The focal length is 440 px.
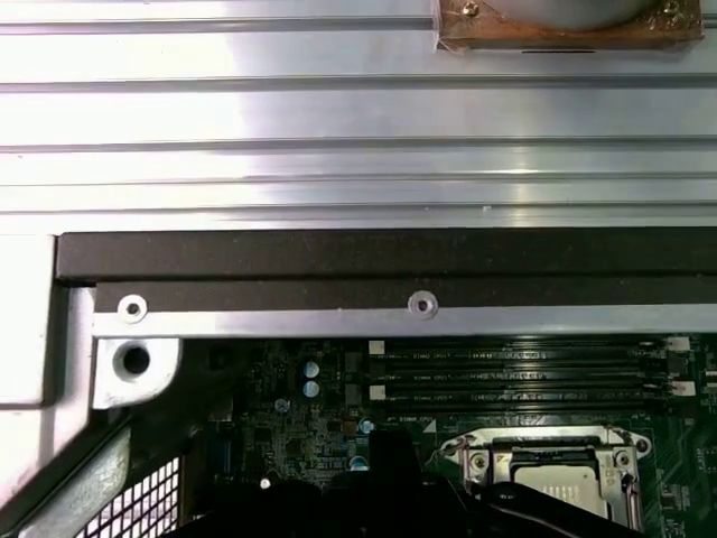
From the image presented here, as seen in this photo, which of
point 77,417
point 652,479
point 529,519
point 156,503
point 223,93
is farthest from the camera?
point 223,93

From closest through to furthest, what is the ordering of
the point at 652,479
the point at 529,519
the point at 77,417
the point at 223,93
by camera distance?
1. the point at 77,417
2. the point at 529,519
3. the point at 652,479
4. the point at 223,93

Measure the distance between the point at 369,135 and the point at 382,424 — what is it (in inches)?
6.34

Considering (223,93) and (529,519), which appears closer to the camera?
(529,519)

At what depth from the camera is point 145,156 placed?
0.813 ft

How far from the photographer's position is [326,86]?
26.0 centimetres

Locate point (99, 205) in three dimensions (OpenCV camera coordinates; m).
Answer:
(-0.140, -0.037, 0.237)

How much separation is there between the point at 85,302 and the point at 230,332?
0.088 ft

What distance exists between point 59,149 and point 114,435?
0.227m

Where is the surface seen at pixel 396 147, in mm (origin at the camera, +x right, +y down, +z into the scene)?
(22, -74, 259)

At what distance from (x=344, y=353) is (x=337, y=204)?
0.280 feet

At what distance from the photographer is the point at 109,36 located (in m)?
0.255

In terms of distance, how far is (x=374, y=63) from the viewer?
26.3 centimetres

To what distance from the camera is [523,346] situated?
8.63 inches

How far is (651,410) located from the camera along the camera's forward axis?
21.3 centimetres

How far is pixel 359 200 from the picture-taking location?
253 millimetres

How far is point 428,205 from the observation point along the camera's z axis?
254 millimetres

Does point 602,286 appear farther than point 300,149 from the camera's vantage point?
No

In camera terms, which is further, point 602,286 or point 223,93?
point 223,93

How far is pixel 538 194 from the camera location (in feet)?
0.841

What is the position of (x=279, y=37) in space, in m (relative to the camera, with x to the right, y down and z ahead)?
(-0.047, -0.141, 0.261)

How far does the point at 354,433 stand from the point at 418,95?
0.193 metres

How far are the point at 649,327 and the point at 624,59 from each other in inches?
10.26
